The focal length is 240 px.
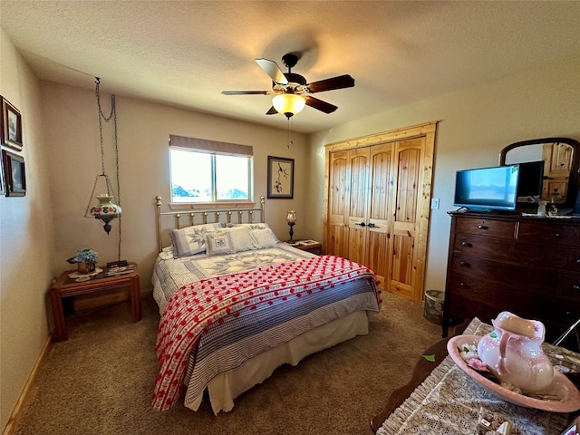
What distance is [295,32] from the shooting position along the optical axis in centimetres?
170

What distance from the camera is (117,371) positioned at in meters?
1.86

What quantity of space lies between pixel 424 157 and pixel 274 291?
2453mm

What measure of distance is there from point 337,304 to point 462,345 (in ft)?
3.65

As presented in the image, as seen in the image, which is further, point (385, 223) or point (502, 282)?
point (385, 223)

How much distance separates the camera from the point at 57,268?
2.64 m

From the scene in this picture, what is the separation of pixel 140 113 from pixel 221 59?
1591 mm

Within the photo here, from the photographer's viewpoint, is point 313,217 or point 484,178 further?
point 313,217

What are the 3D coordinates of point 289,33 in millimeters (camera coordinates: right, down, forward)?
(-3, -1314, 1716)

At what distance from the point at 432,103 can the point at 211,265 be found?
3.14 m

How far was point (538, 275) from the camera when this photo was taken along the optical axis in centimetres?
178

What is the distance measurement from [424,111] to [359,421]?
3151 mm

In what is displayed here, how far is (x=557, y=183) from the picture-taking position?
2.05 meters

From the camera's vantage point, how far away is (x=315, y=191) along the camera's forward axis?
14.7 ft

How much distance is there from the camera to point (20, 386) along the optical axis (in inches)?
62.3

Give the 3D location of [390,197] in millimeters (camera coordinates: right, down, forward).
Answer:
(1383, -282, 3311)

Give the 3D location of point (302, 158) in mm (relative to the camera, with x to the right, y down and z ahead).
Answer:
(234, -1134, 4578)

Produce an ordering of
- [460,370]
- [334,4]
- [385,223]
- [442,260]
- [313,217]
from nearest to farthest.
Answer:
[460,370] → [334,4] → [442,260] → [385,223] → [313,217]

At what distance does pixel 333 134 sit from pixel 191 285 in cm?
328

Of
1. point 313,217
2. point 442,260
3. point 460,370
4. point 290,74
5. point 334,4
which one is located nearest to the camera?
point 460,370

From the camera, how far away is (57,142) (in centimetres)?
258

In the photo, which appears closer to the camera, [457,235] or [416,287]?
[457,235]

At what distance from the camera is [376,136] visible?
11.1ft
